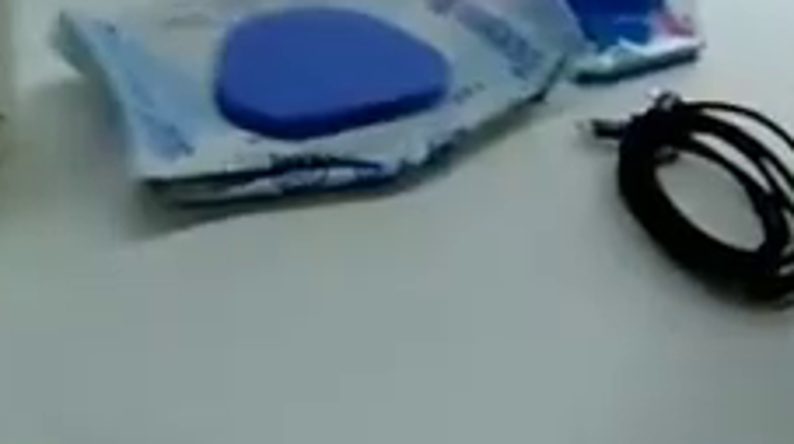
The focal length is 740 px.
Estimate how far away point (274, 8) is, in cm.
33.4
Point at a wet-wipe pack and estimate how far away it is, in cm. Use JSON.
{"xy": [463, 50], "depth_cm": 35.3}
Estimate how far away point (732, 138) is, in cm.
34.2
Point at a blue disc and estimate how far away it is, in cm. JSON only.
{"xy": [306, 75], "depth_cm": 30.2}
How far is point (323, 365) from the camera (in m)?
0.210
